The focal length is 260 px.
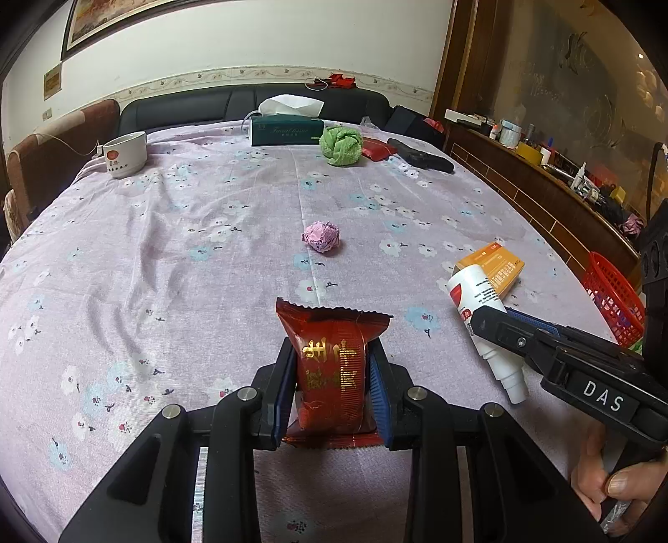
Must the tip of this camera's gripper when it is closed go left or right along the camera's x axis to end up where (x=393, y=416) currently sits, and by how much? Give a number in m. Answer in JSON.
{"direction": "right", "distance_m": 0.019}

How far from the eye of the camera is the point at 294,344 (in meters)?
0.101

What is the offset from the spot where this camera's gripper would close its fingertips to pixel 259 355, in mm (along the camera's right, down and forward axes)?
(-43, 10, 10)

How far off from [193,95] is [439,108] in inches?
59.63

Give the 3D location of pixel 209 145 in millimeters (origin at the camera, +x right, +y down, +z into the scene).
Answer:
(-238, -257, 408)

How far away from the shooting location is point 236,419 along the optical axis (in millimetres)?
64

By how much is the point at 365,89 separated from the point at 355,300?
1697 millimetres

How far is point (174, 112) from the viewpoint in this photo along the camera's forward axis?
1082 millimetres

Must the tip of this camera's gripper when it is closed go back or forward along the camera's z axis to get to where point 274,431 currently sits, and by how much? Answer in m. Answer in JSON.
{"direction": "back", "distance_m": 0.064}

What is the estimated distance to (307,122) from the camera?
43.3 centimetres

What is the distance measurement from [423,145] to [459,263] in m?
0.592

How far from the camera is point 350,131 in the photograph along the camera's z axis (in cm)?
38.7

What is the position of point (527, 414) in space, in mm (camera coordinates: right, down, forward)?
(138, 96, 124)

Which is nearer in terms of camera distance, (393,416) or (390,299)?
(393,416)

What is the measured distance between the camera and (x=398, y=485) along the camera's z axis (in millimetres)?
94

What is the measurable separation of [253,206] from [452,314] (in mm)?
223

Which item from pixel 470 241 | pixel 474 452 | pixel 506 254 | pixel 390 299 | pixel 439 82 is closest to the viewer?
pixel 474 452

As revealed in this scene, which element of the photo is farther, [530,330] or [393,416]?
[530,330]

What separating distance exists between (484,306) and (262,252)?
0.560ft

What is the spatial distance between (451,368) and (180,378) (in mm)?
168

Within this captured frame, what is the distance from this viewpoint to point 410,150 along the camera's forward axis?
485 mm

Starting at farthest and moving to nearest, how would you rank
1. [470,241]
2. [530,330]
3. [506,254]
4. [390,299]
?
[470,241] > [506,254] > [390,299] > [530,330]

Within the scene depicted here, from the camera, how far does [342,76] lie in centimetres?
129.3

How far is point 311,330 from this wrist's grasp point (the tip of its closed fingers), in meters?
0.033

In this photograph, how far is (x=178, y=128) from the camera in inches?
20.44

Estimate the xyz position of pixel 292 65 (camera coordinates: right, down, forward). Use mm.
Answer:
(-261, -1365, 1212)

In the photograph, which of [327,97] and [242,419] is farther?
[327,97]
